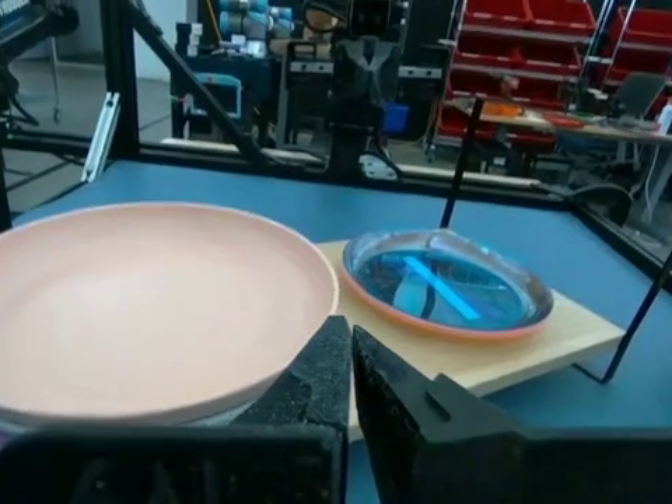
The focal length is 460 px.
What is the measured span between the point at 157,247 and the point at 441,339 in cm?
19.6

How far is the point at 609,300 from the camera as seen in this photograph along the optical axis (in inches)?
19.23

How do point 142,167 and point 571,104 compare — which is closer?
point 142,167

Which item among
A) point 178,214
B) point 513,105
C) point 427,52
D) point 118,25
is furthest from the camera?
point 513,105

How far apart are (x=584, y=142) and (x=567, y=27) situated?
3.321 ft

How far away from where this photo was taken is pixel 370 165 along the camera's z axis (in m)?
0.738

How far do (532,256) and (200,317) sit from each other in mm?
443

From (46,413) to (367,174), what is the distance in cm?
62.5

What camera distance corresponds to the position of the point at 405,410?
0.065 metres

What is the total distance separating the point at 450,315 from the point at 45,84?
4901 mm

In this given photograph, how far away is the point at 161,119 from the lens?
11.004ft

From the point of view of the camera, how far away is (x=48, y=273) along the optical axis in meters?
0.242

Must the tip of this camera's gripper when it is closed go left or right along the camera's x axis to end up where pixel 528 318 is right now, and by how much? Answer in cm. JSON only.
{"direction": "right", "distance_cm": 12.8}

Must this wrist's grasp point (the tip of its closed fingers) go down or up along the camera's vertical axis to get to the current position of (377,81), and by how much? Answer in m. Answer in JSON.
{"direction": "up", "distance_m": 0.198}

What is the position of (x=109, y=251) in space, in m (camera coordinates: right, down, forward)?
(-0.142, 0.000, 0.273)

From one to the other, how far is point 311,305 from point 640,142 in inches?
133.02

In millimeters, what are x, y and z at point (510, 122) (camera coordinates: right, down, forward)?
(1055, -789, 2858)

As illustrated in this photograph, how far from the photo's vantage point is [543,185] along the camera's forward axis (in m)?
0.789

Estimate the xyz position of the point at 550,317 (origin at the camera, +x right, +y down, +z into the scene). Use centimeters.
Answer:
(16.0, 4.9, 35.2)

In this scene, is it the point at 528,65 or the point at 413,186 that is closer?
the point at 413,186

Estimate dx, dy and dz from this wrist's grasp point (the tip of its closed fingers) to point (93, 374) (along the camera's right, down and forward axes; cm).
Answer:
(-11.3, 3.7, 8.9)

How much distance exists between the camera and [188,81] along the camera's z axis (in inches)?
26.04

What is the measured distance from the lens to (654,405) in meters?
0.346

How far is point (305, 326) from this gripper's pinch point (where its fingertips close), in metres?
0.122

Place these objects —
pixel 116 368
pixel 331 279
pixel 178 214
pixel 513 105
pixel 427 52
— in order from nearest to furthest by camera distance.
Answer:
pixel 116 368, pixel 331 279, pixel 178 214, pixel 427 52, pixel 513 105

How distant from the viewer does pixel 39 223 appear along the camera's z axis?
251 millimetres
